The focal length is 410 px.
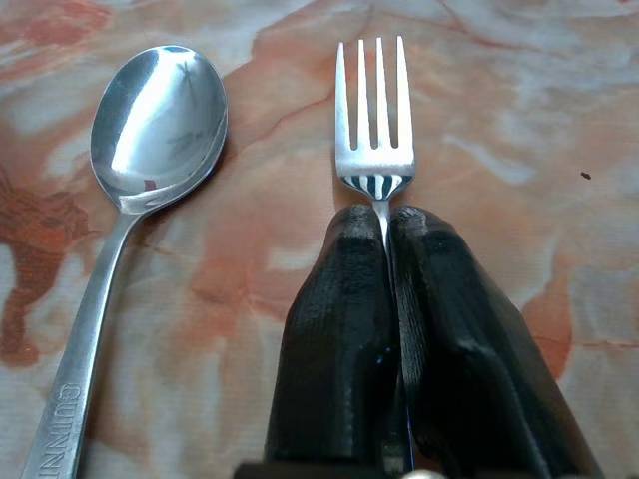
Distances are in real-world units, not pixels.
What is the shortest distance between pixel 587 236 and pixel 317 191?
78 millimetres

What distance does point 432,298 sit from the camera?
6.2 centimetres

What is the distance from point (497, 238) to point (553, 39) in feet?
0.373

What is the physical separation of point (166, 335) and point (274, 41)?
123 mm

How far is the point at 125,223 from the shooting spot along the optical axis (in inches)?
4.69

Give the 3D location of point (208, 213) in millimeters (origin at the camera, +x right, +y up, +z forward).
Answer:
(-33, 6, 117)

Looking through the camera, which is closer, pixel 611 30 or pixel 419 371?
pixel 419 371

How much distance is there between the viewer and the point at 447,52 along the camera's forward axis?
161 mm

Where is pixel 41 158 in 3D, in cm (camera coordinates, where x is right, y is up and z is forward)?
(-9.1, 2.5, 13.1)

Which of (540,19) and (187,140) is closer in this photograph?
(187,140)

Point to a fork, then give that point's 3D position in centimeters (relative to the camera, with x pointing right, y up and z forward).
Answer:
[375, 163], at (1.7, 2.2, 12.4)

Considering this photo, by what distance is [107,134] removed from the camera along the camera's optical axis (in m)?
0.137

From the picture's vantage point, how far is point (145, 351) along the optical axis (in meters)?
0.094

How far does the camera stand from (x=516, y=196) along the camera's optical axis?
12.1cm

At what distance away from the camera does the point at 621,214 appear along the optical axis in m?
0.117

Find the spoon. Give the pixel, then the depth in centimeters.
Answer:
(159, 110), 14.3 centimeters

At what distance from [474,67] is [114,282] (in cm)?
14.7

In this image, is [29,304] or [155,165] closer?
[29,304]

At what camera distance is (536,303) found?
0.340ft
